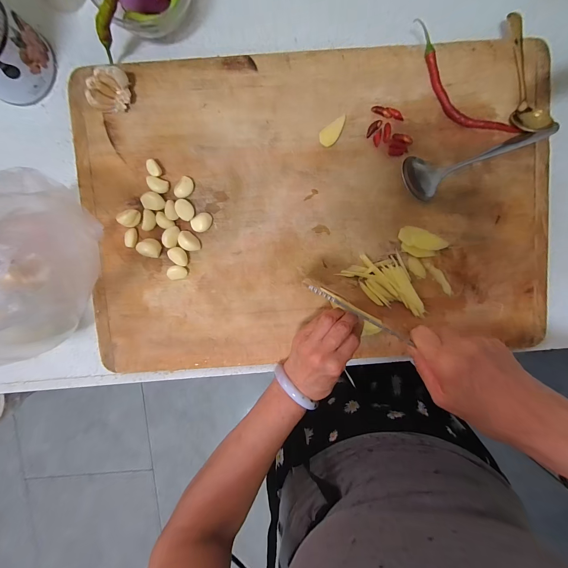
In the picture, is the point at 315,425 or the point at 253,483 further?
the point at 315,425

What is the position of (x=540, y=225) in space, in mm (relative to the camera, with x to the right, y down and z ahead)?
(329, -75, 352)

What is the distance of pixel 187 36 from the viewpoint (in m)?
0.363

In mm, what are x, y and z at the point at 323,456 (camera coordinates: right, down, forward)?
(54, 236, 374)

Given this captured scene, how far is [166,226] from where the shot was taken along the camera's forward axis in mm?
354

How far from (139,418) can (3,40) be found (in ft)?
4.299

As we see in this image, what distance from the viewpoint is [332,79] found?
34.3cm

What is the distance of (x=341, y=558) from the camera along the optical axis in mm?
197

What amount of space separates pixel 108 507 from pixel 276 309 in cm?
155.8

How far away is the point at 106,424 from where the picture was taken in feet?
3.981

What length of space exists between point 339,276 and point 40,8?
51.5 centimetres

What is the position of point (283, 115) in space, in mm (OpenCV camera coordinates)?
(-1, -217, 353)

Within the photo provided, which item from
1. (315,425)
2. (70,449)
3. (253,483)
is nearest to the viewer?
(253,483)

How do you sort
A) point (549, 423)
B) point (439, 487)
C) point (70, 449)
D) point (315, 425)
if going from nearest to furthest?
point (549, 423) → point (439, 487) → point (315, 425) → point (70, 449)

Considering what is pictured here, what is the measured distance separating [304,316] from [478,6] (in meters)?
0.479

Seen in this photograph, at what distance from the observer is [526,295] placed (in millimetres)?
362

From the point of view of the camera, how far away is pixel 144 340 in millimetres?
373

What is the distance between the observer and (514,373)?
0.220 meters

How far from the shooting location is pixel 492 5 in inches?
14.58

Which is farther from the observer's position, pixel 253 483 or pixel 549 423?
pixel 253 483

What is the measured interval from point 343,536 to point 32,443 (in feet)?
5.219

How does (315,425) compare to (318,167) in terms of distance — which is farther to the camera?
(315,425)

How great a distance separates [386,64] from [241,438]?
48.9 centimetres
